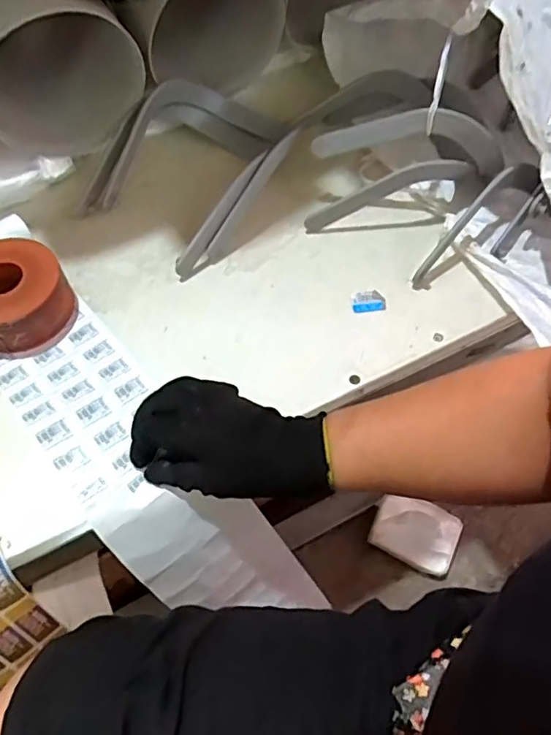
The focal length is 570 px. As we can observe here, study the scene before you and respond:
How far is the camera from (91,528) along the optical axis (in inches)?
17.06

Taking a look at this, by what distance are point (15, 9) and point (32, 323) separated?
28.5cm

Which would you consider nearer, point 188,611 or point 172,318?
point 188,611

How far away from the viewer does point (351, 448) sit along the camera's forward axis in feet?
1.27

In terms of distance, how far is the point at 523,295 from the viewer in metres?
0.53

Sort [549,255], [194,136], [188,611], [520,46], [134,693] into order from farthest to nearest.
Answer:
[194,136]
[549,255]
[520,46]
[188,611]
[134,693]

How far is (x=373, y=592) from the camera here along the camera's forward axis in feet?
2.79

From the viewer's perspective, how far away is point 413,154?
62.6cm

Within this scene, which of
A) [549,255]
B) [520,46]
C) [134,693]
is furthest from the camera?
[549,255]

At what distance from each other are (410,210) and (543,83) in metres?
0.17

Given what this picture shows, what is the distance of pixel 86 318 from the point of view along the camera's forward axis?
1.765 ft

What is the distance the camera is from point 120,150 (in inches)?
23.85

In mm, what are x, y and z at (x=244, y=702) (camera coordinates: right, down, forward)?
(-19, 206, 351)

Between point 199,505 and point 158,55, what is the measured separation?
52.6 centimetres

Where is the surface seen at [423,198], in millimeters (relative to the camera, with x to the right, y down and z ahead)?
(159, -182, 614)

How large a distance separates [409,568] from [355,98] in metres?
0.65

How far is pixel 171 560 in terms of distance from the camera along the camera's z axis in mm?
456

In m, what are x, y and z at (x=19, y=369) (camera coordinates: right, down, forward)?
(-0.227, 0.002, 0.506)

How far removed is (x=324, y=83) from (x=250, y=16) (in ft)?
0.45

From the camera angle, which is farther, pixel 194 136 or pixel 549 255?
pixel 194 136

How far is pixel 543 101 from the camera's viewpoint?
1.678 feet

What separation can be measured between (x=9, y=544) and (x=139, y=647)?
131mm

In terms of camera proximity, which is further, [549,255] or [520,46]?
[549,255]
